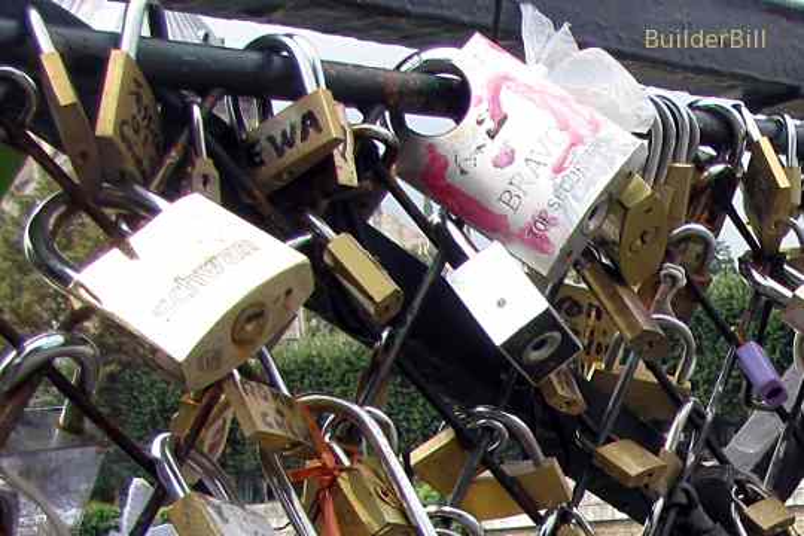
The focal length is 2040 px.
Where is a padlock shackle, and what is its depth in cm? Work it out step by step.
Position in the image: (54, 222)
Edge pixels: (27, 258), (145, 189)
Apparent size = sqrt((145 - 27)**2 + (258 - 189)**2) = 137 px
True size ~ 4.0 cm
Distance = focal length * true size / apparent size = 2040 * 4.0 / 137 = 59.6 cm
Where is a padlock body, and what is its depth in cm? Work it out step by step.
Position in the image: (520, 160)
Edge pixels: (422, 67), (597, 225)
Apparent size = sqrt((597 - 422)**2 + (225 - 67)**2) = 236 px
True size ~ 8.3 cm
Distance = focal length * true size / apparent size = 2040 * 8.3 / 236 = 71.7 cm
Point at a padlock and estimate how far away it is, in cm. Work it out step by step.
Position in the image: (183, 282)
Edge pixels: (26, 234), (294, 314)
Apparent size = sqrt((294 - 26)**2 + (314 - 234)**2) = 280 px
True size ~ 7.8 cm
Distance = focal length * true size / apparent size = 2040 * 7.8 / 280 = 56.8 cm
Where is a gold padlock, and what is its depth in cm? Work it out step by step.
Position in the image: (66, 109)
Edge pixels: (30, 6), (96, 191)
Apparent size = sqrt((96 - 30)**2 + (191 - 6)**2) = 196 px
True size ~ 5.7 cm
Distance = focal length * true size / apparent size = 2040 * 5.7 / 196 = 59.3 cm
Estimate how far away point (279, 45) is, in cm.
69.8
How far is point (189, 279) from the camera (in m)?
0.561
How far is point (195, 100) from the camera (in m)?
0.665
